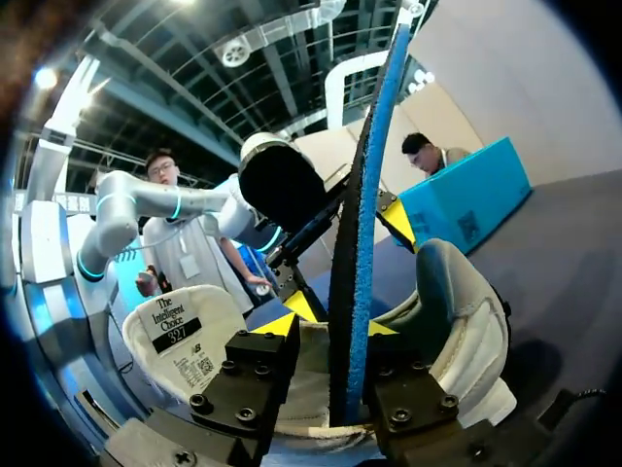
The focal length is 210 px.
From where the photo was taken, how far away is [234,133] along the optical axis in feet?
15.977

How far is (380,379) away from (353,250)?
0.158 ft

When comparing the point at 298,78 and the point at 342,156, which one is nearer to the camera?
the point at 342,156

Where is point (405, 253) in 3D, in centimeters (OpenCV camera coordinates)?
(21.2, 3.7, 50.7)

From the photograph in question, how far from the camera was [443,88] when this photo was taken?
1.008 m

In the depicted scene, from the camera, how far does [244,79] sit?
131.63 inches

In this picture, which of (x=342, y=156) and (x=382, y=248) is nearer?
(x=382, y=248)

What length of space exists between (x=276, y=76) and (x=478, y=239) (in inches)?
204.91

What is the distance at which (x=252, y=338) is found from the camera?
0.260 ft

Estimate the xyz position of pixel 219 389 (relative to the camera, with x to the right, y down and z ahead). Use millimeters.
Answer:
(-35, 50, 48)

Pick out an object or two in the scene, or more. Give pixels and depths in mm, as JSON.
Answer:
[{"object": "insole", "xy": [351, 272], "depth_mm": 65}]

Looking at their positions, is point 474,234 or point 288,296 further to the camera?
point 474,234

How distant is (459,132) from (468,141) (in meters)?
0.142

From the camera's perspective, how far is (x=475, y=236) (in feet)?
0.946

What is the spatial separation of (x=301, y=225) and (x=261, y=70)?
511.3cm

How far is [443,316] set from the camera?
0.097m

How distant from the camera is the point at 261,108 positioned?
455.4 centimetres

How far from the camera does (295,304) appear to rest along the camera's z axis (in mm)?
162
